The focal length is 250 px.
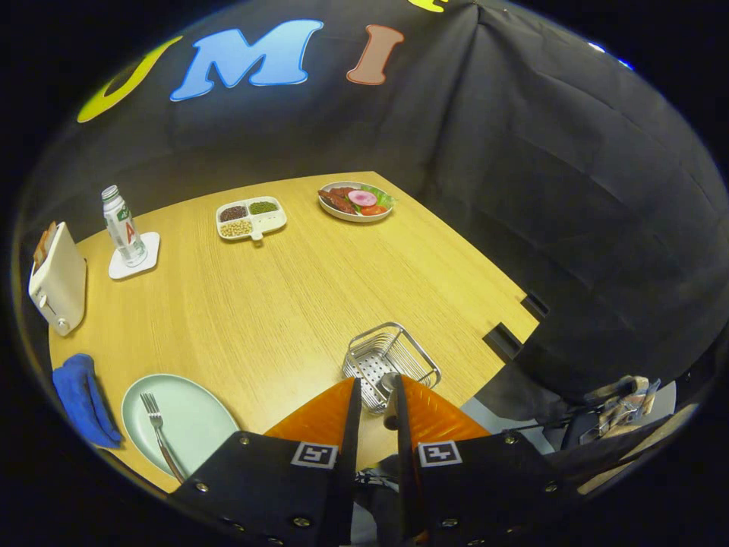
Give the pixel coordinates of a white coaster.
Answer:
(149,249)

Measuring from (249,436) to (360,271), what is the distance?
430 millimetres

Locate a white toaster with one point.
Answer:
(60, 281)

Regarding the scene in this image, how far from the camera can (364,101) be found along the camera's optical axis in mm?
659

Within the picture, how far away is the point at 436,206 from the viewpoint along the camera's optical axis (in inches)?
39.70

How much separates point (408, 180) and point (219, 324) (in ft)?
3.241

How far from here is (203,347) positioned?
11.42 inches

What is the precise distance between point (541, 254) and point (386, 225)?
62.0cm

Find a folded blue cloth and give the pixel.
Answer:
[83,399]

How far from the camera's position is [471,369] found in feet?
1.153

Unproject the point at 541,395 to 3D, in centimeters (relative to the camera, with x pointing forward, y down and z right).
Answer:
(117.0, 93.9, 118.2)

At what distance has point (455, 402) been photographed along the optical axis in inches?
11.87

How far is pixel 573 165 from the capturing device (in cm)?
51.1

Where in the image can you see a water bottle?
(123, 226)

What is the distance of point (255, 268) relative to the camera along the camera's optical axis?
434mm

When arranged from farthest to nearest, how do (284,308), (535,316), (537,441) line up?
1. (537,441)
2. (535,316)
3. (284,308)

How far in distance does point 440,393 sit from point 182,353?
38.5 centimetres

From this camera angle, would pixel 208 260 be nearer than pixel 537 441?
Yes

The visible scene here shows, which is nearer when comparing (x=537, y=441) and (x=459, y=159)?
(x=459, y=159)

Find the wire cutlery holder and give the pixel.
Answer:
(390,363)

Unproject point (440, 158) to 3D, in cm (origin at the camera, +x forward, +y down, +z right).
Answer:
(87.2, -53.6, 29.7)

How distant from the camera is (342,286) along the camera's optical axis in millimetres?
444

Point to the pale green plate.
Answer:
(193,418)
